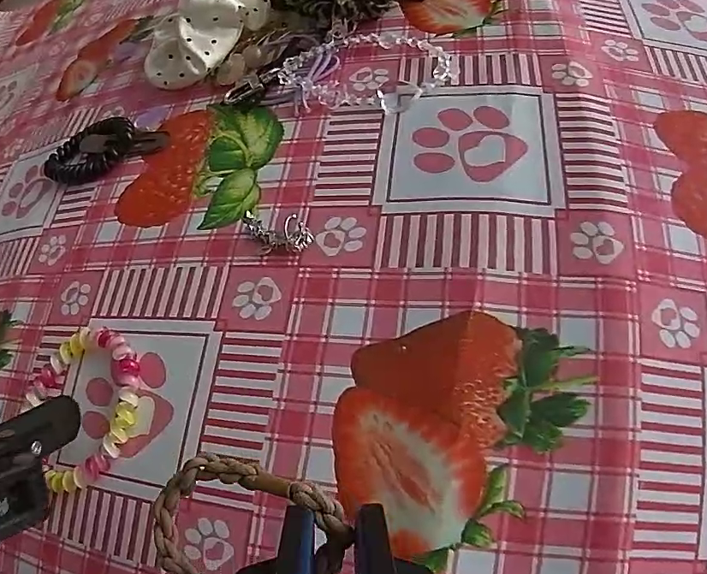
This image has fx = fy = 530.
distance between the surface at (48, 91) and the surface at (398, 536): 391 mm.
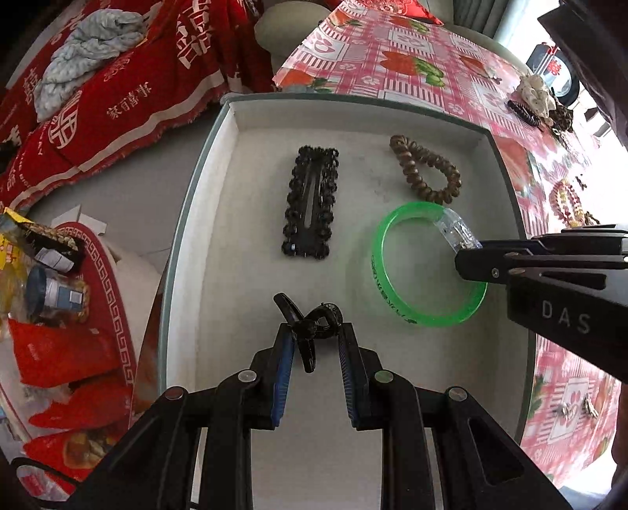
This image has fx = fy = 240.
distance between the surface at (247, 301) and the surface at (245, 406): 77 mm.
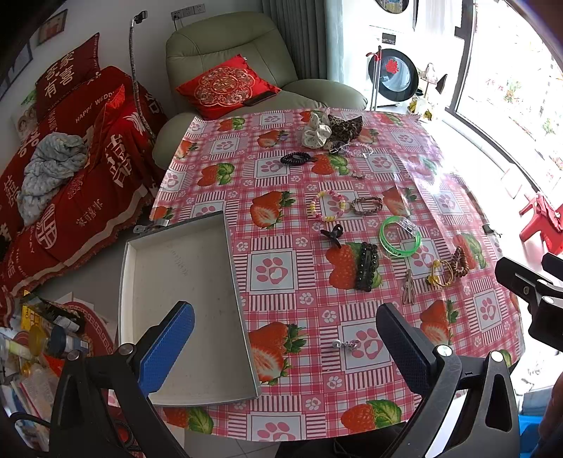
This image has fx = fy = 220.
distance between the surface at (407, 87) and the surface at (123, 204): 2144 mm.
